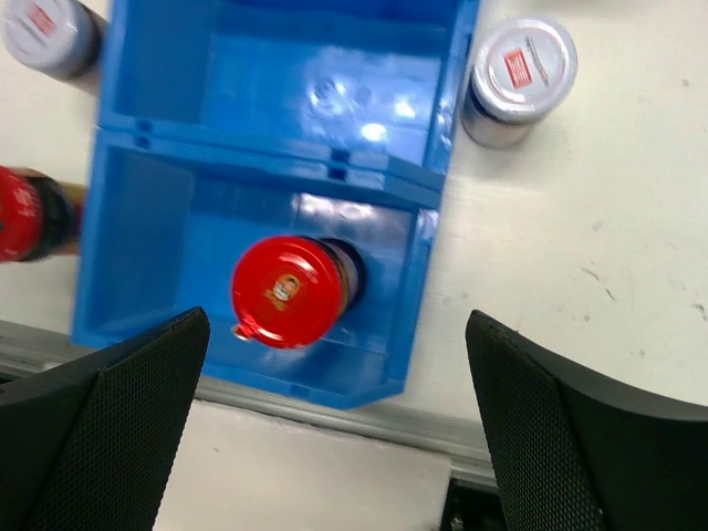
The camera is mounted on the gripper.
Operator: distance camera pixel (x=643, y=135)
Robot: 0.337 metres
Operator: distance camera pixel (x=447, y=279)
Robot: 0.369 metres
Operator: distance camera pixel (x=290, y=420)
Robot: 0.397 metres
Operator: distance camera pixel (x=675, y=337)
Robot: 0.343 metres
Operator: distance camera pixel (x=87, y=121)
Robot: 0.413 metres
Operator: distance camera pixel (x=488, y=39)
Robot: 0.264 metres
